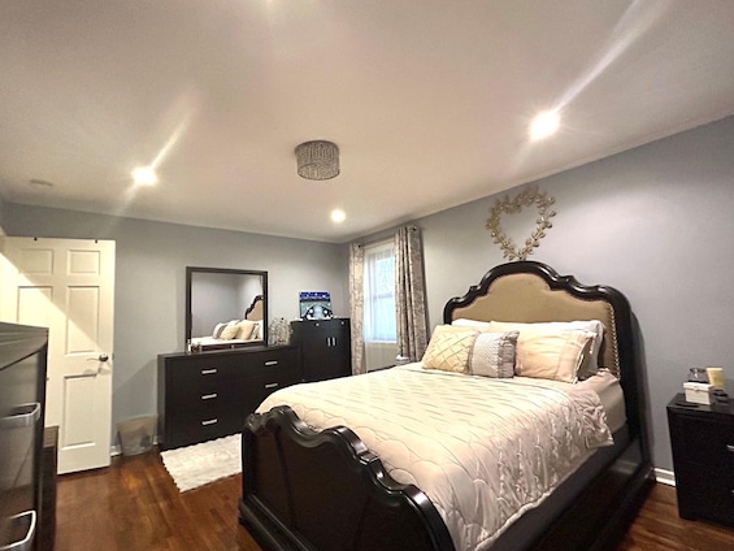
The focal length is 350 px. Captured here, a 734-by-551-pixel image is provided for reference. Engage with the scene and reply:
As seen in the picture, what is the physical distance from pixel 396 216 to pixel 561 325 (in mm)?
2230

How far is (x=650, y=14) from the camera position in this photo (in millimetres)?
1451

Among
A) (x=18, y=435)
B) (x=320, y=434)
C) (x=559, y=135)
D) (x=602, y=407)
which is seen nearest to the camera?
(x=18, y=435)

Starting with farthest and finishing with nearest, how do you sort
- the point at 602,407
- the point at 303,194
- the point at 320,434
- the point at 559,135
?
the point at 303,194 → the point at 559,135 → the point at 602,407 → the point at 320,434

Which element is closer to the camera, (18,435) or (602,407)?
(18,435)

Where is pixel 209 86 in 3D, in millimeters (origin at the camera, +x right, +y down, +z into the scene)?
(-785, -943, 1827)

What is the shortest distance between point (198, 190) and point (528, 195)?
2.93 m

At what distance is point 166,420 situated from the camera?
10.9 feet

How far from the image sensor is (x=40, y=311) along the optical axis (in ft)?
10.0

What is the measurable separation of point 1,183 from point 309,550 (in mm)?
3519

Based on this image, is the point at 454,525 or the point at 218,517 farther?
the point at 218,517

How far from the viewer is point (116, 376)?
354 centimetres

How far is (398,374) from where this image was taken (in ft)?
8.72

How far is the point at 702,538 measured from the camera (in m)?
1.73

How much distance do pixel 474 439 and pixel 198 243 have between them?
12.7 feet

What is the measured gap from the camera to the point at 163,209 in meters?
3.68

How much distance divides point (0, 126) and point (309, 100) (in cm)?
180

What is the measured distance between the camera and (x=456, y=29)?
151cm

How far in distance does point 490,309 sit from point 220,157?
254cm

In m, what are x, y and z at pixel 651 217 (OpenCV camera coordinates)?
(2.00, -0.40, 2.45)

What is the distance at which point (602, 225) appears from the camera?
2.69 meters

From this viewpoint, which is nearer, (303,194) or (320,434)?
(320,434)

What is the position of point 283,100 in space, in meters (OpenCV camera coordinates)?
(-0.44, -0.93, 1.95)
